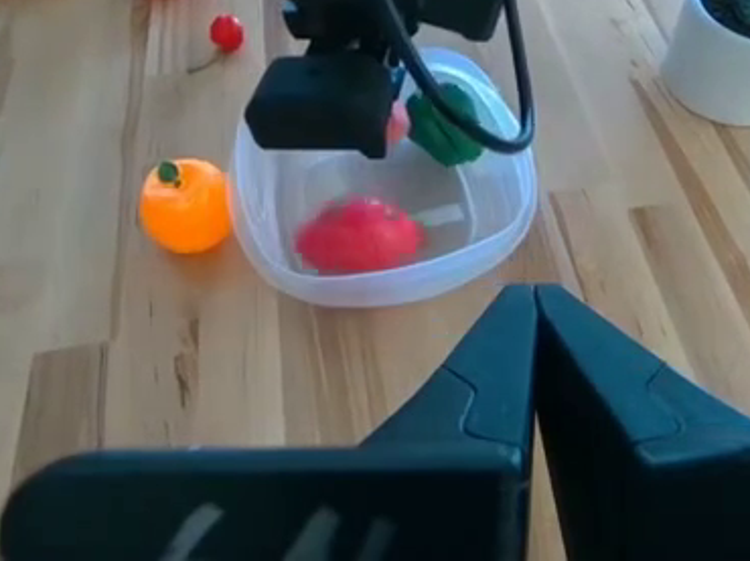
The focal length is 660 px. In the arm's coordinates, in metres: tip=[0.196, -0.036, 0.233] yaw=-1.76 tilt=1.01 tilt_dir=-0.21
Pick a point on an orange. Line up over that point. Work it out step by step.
Orange: at (187, 189)
Spot straight below the gripper: (476, 557)
Gap right in the image ≈ -0.166 m
Gap up in the image ≈ 0.178 m
Image right, in the arm's axes = (cos(yaw), sin(yaw)) = (cos(-1.76), sin(-1.76)) = (-0.188, -0.982)
Image up, in the arm's axes = (-sin(yaw), cos(yaw)) = (0.982, -0.188)
Move = gap right · image right + gap up · image up = -0.166 · (-0.188, -0.982) + 0.178 · (0.982, -0.188) = (0.206, 0.130) m
Target = tip + move = (0.196, -0.036) + (0.206, 0.130) = (0.402, 0.094) m
Length of the move = √(0.206² + 0.130²) = 0.244 m
Lined up already (within 0.02 m)? 0.244 ≥ 0.02, so no
